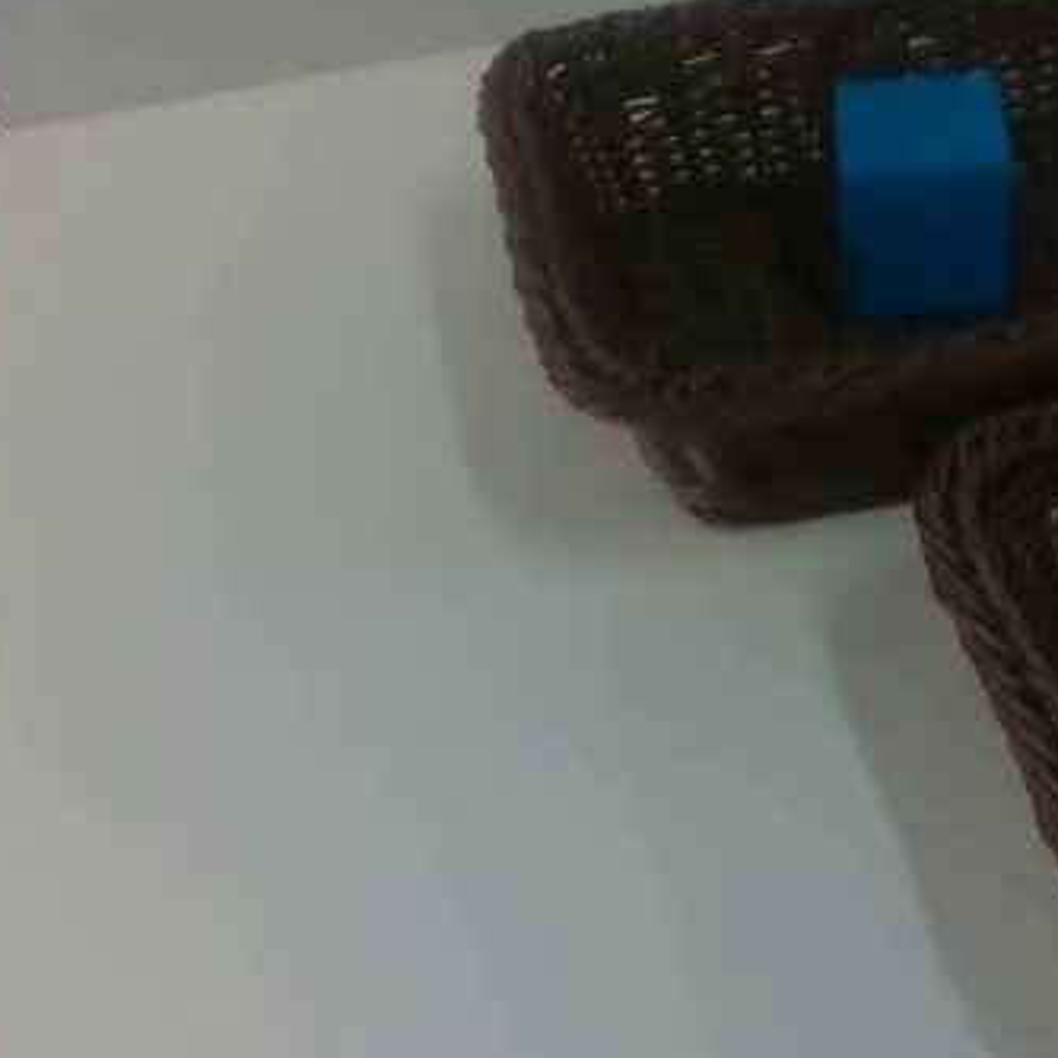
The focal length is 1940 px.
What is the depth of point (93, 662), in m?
0.540
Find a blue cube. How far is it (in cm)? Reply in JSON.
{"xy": [922, 141], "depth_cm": 56.3}
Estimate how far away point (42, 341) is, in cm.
63.3
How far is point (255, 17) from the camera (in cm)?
70.7
